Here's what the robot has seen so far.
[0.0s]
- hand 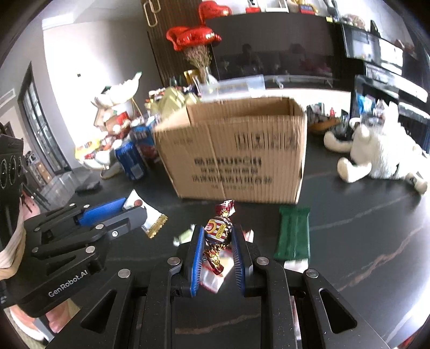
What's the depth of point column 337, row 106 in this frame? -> About 41.2 inches.
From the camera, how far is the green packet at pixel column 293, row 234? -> About 8.6 inches from the camera.
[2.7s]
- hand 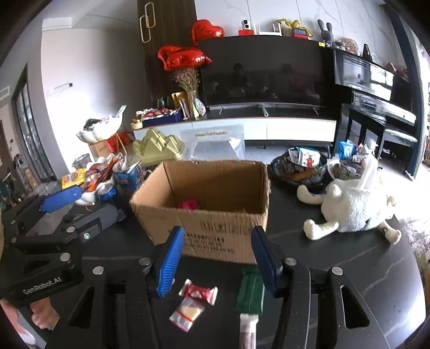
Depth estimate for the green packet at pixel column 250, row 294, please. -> The camera is 9.6 inches from the green packet at pixel column 250, row 294.
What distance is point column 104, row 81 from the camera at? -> Its depth is about 73.6 inches.
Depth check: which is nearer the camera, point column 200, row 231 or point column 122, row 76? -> point column 200, row 231
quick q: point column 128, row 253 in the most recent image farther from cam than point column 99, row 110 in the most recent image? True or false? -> false
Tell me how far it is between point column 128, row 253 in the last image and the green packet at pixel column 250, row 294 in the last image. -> It comes to 11.8 inches.
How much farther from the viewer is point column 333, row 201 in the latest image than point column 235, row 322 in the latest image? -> Point column 333, row 201 in the latest image is farther by 4.3 inches.
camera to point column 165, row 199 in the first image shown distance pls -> Point column 165, row 199 in the first image shown sits about 13.7 inches away.
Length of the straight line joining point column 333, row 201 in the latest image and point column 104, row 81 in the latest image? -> They're about 125.5 inches apart.
